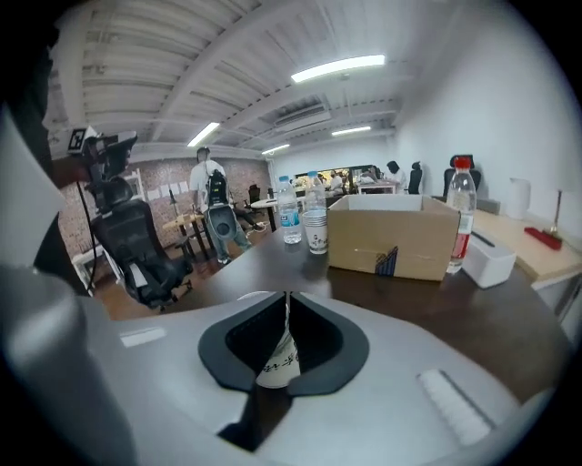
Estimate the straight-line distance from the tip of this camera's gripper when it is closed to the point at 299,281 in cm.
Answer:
17.8

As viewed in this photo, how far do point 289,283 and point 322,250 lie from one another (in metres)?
0.135

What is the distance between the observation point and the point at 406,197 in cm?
31.4

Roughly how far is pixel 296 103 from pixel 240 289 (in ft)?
12.324

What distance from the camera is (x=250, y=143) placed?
4194mm

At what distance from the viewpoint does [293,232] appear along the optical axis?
1.450 ft

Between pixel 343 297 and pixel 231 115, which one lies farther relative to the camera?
pixel 231 115

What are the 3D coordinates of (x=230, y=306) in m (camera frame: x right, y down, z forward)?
(-0.039, 0.051, 0.076)

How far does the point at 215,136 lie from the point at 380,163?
5202mm

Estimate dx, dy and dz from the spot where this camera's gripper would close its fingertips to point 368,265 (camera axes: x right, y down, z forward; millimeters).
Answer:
(163, 24, 140)

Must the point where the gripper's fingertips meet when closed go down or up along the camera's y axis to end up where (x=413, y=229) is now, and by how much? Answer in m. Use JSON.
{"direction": "up", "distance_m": 0.048}

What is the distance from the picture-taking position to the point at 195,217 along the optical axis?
1.697 m

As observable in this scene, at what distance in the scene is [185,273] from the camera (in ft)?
2.927

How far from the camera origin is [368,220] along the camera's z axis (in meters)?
0.222

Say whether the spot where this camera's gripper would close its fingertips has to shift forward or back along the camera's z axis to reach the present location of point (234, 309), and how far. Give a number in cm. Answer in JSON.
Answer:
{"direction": "back", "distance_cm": 3.4}

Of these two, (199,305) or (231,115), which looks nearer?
(199,305)

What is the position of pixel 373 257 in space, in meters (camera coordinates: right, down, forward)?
(0.159, 0.059, 0.237)

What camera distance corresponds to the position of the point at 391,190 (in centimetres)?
238.1

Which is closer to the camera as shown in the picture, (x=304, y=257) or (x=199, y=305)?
(x=199, y=305)

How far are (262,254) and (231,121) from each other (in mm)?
3748

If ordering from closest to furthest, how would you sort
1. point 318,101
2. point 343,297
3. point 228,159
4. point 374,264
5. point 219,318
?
point 219,318, point 343,297, point 374,264, point 318,101, point 228,159

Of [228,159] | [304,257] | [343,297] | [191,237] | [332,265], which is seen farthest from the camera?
[228,159]

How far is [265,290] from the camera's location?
0.258 metres

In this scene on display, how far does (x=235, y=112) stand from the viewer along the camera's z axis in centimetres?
248.5

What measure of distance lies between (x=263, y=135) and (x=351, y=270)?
4.631 meters

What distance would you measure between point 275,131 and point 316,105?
1483 mm

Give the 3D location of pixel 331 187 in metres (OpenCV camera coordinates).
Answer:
(1.208, -1.178, 3.892)
